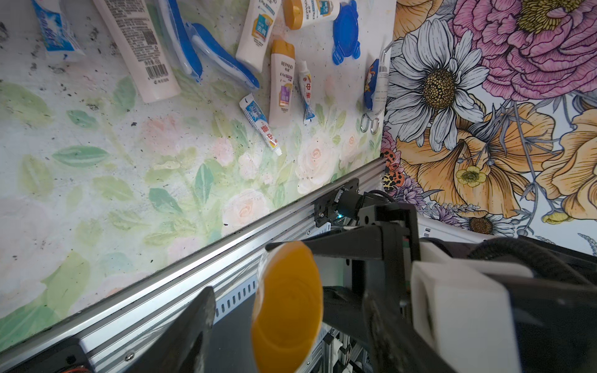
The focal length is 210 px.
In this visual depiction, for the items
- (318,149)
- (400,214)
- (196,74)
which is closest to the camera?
(400,214)

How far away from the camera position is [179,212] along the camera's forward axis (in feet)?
0.902

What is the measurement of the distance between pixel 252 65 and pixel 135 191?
0.676 ft

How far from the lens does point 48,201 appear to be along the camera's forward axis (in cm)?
19.0

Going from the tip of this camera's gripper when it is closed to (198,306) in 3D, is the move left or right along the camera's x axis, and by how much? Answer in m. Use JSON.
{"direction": "left", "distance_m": 0.038}

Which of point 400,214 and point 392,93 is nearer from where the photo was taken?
point 400,214

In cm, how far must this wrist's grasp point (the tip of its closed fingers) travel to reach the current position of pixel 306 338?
2.9

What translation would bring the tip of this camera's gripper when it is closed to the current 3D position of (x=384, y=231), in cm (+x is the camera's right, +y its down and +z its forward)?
(6.2, -1.9, 4.5)

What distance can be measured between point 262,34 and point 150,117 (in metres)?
0.172

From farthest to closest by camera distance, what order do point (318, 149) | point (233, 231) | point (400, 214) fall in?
1. point (318, 149)
2. point (233, 231)
3. point (400, 214)

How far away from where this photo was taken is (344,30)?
0.430m

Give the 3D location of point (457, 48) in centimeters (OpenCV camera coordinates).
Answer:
(44.5, -33.2, 56.0)

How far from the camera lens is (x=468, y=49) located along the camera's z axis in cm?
54.6

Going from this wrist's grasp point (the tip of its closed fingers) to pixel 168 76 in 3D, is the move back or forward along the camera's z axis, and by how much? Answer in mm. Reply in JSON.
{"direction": "forward", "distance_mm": 119}

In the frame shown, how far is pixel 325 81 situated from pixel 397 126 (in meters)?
0.404

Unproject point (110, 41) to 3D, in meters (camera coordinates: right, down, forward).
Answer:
(-0.171, -0.123, 0.197)

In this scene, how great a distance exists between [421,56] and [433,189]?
1.264 ft

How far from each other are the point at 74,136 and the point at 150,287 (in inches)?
7.21

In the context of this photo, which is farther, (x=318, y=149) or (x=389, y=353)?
(x=318, y=149)

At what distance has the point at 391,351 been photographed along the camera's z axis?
77 millimetres

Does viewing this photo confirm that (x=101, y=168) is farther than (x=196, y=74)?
No

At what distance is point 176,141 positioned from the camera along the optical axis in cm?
25.5

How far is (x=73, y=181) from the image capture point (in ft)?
0.651

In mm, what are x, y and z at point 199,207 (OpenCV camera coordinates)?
(-130, 35, 293)

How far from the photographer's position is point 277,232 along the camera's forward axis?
41.9 cm

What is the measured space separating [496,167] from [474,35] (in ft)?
1.064

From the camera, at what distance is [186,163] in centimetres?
26.9
